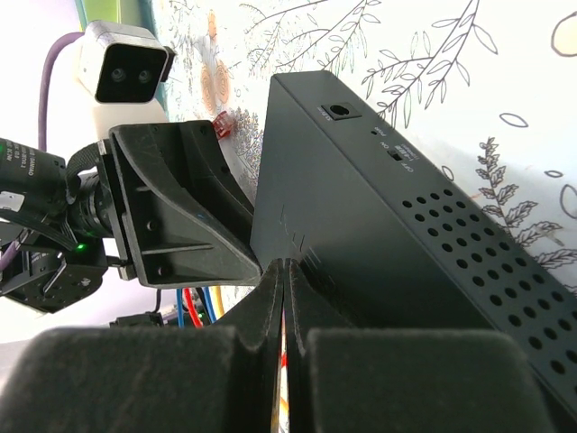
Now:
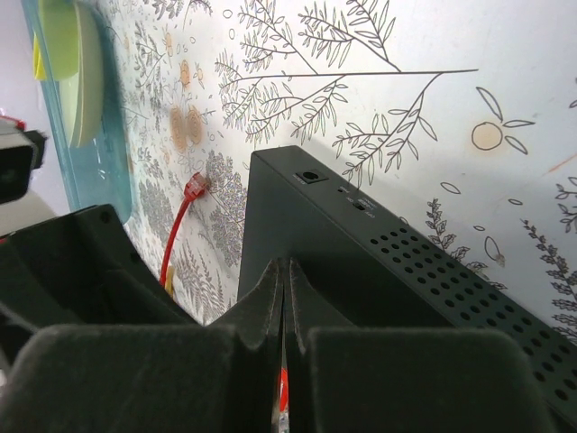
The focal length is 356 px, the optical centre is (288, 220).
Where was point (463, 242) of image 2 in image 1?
[529, 194]
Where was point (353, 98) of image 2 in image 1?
[388, 16]
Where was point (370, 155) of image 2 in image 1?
[407, 89]
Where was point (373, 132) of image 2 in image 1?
[412, 57]
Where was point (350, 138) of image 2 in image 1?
[383, 70]
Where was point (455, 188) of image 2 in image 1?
[521, 120]
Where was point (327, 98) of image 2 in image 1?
[357, 23]
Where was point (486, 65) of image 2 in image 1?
out of view
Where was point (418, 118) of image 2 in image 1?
[472, 27]
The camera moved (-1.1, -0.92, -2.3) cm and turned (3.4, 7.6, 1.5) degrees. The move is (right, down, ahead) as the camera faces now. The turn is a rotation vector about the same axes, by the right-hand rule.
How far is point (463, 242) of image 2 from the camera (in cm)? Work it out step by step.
Match in image 1: (529, 194)
Lens distortion: small
Without the rotation = (529, 194) rotated by (-3.4, -7.6, -1.5) degrees = (464, 211)
Shift in y = 211 - 242 = -31 px
Pixels from centre = 211 - 220 = -9 px
Depth = (focal length * move down - pixels from centre * move ahead) / shift = (356 * (-0.92) - (-9) * (-2.3)) / (-31) = (-327.52 - 20.7) / (-31) = -348.22 / (-31) = 11.2 cm
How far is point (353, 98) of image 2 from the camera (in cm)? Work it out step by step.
Match in image 1: (388, 16)
Lens distortion: small
Without the rotation = (388, 16) rotated by (-3.4, -7.6, -1.5) degrees = (332, 46)
Shift in y = 46 - 98 = -52 px
Pixels from centre = 46 - 220 = -174 px
Depth = (focal length * move down - pixels from centre * move ahead) / shift = (356 * (-0.92) - (-174) * (-2.3)) / (-52) = (-327.52 - 400.2) / (-52) = -727.72 / (-52) = 14.0 cm
